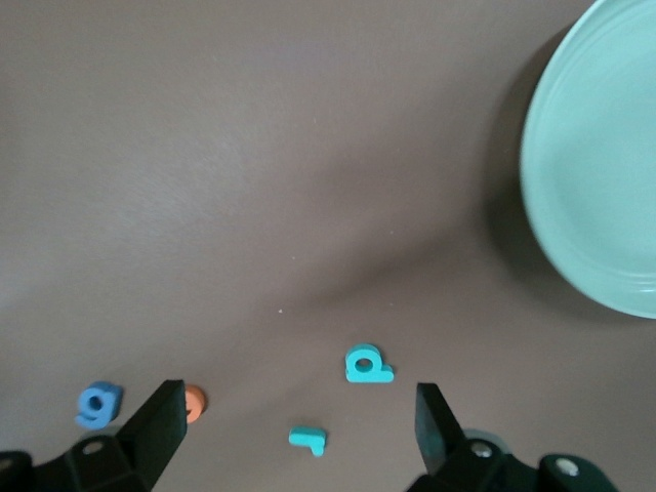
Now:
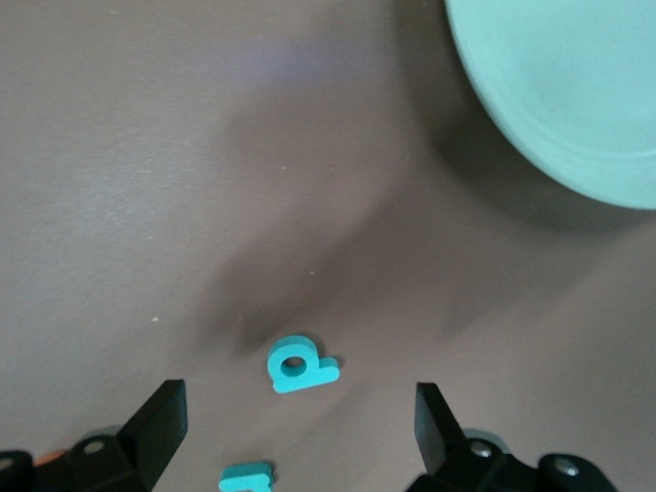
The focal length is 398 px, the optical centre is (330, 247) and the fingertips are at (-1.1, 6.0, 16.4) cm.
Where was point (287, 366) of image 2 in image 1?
[358, 364]
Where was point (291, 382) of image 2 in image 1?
[359, 376]
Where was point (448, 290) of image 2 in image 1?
[481, 337]
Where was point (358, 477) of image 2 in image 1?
[385, 458]
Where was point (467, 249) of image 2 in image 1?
[501, 311]
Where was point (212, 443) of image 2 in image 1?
[291, 406]
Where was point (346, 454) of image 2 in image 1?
[382, 439]
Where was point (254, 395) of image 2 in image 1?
[331, 379]
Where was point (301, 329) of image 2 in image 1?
[373, 341]
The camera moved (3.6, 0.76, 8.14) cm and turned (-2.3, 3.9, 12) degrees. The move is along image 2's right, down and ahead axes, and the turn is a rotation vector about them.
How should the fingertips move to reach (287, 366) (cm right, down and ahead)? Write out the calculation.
Same point in image 1: (358, 364)
Lens distortion: small
Without the rotation = (358, 364) rotated by (2.3, -3.9, -12) degrees = (353, 341)
Disparity in x = 353 − 287 = 66 px
Pixels from centre = 353 − 330 = 23 px
Depth = (focal length × move right − pixels from centre × move ahead) ÷ disparity = (398 × 3.6 − 23 × 8.14) ÷ 66 = (1432.8 − 187.22) ÷ 66 = 1245.58 ÷ 66 = 18.9 cm
Right of the camera = (x − centre x) × depth ÷ focal length = (287 − 330) × 18.9 ÷ 398 = -2.0 cm
Down from the camera = (y − centre y) × depth ÷ focal length = (366 − 247) × 18.9 ÷ 398 = 5.7 cm
From the fingertips = (right, down, depth) − fingertips = (-2.0, 5.7, 18.9) − (-1.1, 6.0, 16.4) = (-0.9, -0.3, 2.5) cm
Would the fingertips close on that exact spot? no
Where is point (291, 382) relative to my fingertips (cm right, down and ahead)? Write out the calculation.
Same point in image 1: (359, 376)
Lens distortion: small
Without the rotation = (359, 376) rotated by (2.3, -3.9, -12) degrees = (356, 352)
Disparity in x = 356 − 291 = 65 px
Pixels from centre = 356 − 330 = 26 px
Depth = (focal length × move right − pixels from centre × move ahead) ÷ disparity = (398 × 3.6 − 26 × 8.14) ÷ 65 = (1432.8 − 211.64) ÷ 65 = 1221.16 ÷ 65 = 18.8 cm
Right of the camera = (x − centre x) × depth ÷ focal length = (291 − 330) × 18.8 ÷ 398 = -1.8 cm
Down from the camera = (y − centre y) × depth ÷ focal length = (382 − 247) × 18.8 ÷ 398 = 6.4 cm
From the fingertips = (right, down, depth) − fingertips = (-1.8, 6.4, 18.8) − (-1.1, 6.0, 16.4) = (-0.7, 0.4, 2.4) cm
Would the fingertips close on that exact spot? no
